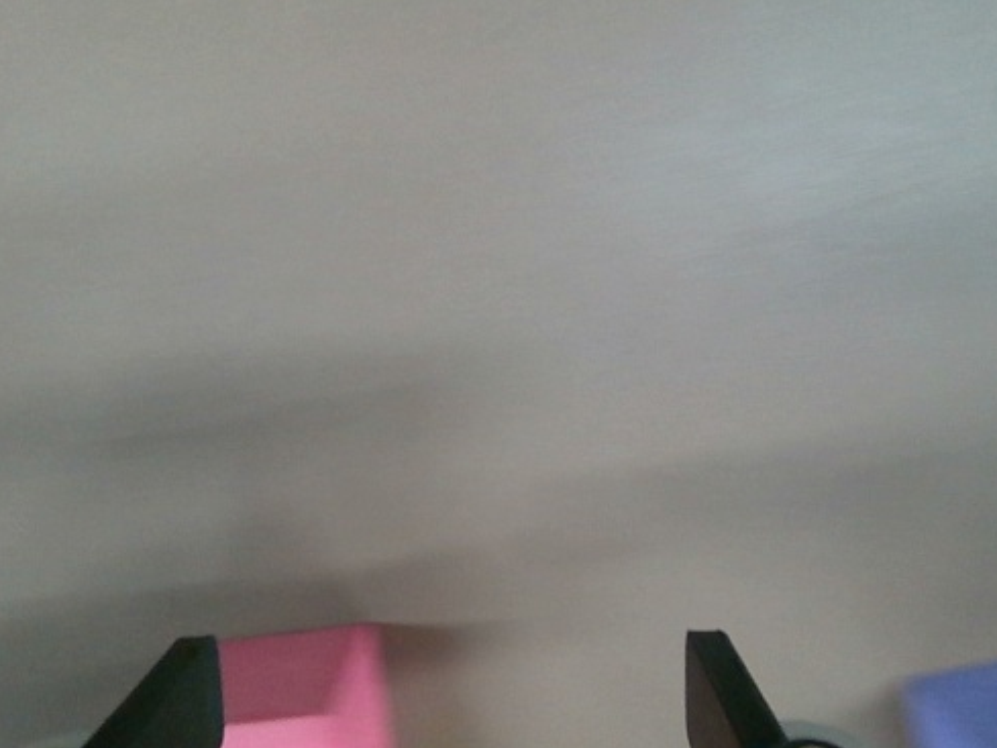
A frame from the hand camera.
Considering only up and down in the image, which one takes the gripper toward the red block at (288, 734)? down
Which direction, right or left, takes the gripper farther from the red block at (288, 734)? right
Is a 6 cm forward movement of the gripper going to overshoot the red block at (288, 734) with the fingertips? True or false? true
